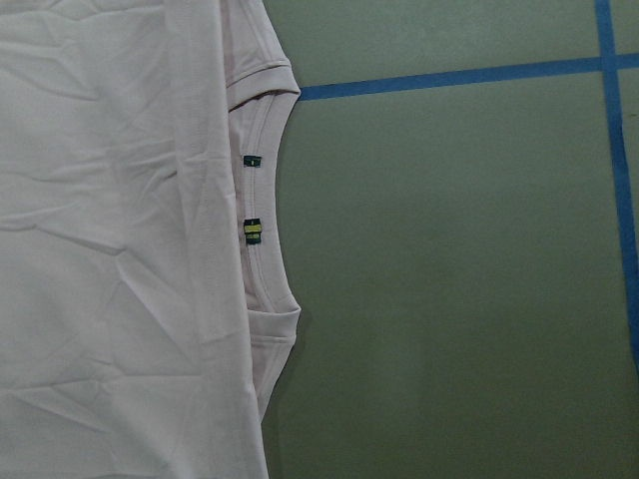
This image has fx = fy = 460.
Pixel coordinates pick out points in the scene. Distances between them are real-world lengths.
Report the point-to-point distance between point [394, 205] and point [314, 190]. Tell me briefly.
As the crow flies, point [394, 205] to point [314, 190] is 5.8 cm.
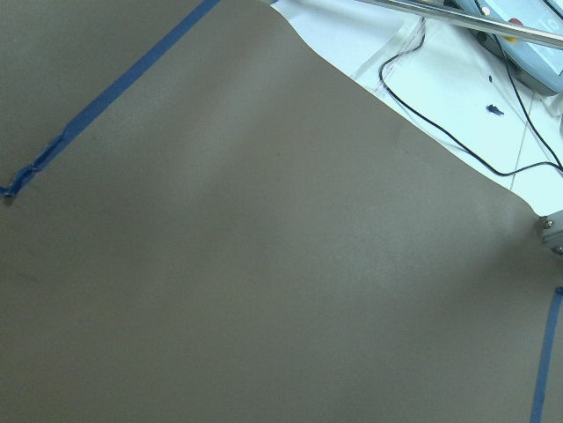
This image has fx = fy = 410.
Report the point-to-point distance between point [88, 321] and point [15, 371]. Tell me briefly.
As the crow flies, point [88, 321] to point [15, 371] is 4.1 cm.
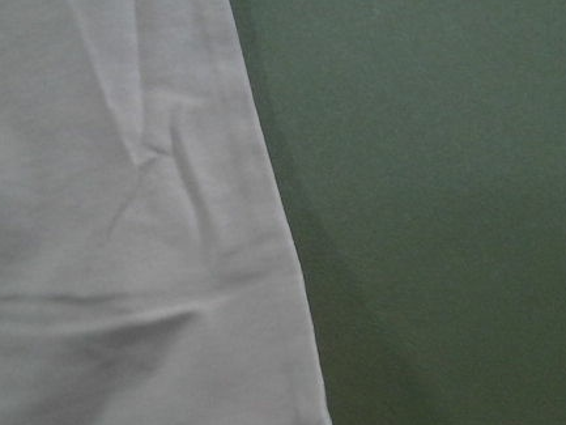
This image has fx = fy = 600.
Report the point-to-point distance between point [469, 54] and point [174, 355]. Tell me briefly.
As the crow flies, point [469, 54] to point [174, 355] is 11.8 cm.
